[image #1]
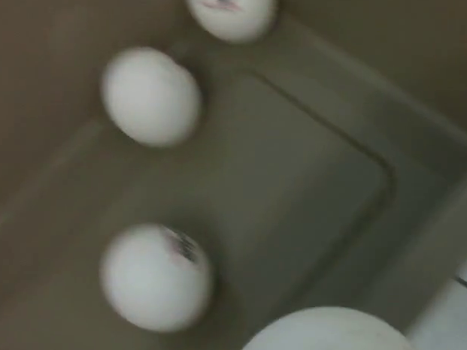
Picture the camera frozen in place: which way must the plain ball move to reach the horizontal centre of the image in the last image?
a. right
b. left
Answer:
a. right
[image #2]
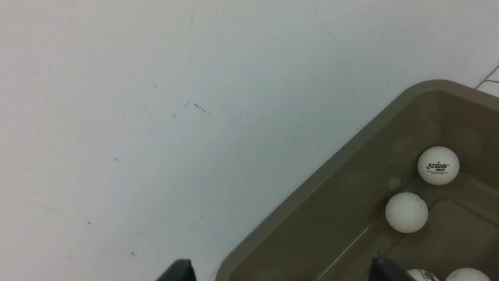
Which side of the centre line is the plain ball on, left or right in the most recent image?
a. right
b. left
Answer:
a. right
